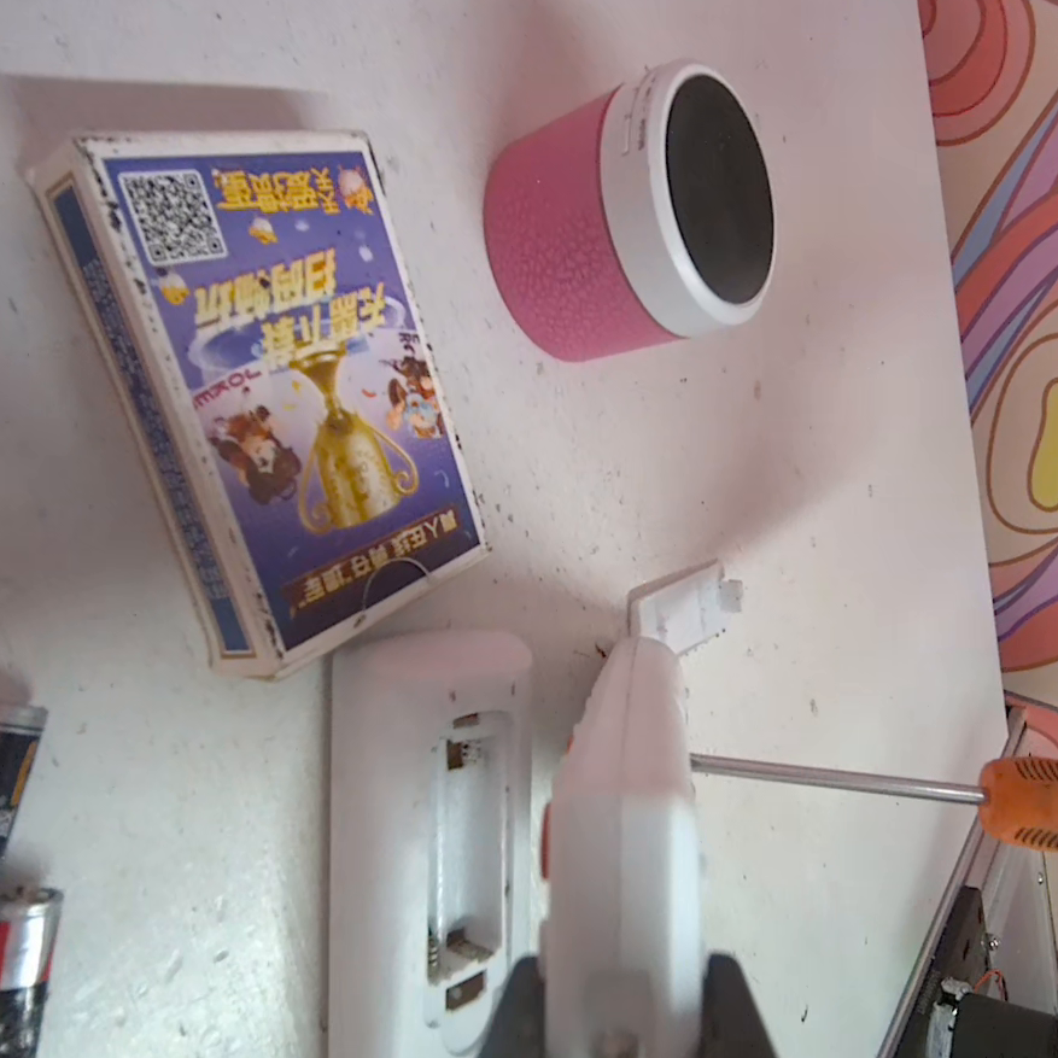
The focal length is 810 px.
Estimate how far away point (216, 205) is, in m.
0.143
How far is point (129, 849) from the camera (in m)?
0.145
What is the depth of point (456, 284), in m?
0.211
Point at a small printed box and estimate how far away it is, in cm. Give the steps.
Location: (226, 241)
Opposite edges: (133, 424), (416, 316)
Apparent size = sqrt((416 - 133)**2 + (424 - 316)**2) = 303 px
True size ~ 5.9 cm
Depth = focal length * true size / apparent size = 810 * 5.9 / 303 = 15.8 cm
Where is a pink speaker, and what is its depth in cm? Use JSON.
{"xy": [627, 216], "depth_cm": 19.1}
